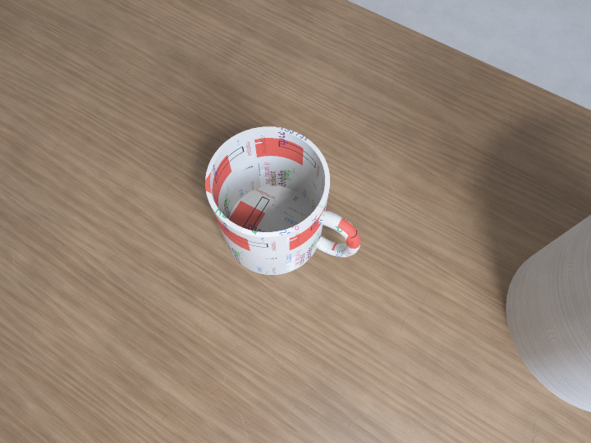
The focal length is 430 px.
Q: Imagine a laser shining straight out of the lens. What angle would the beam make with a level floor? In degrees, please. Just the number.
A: 67
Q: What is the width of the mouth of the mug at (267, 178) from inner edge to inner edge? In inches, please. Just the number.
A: 3
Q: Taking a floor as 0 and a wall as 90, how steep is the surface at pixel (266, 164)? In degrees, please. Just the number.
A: 90
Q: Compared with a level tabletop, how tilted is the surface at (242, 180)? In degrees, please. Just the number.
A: 90
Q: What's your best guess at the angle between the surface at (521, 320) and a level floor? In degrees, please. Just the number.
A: 88
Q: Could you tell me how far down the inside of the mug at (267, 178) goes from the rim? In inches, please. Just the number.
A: 3
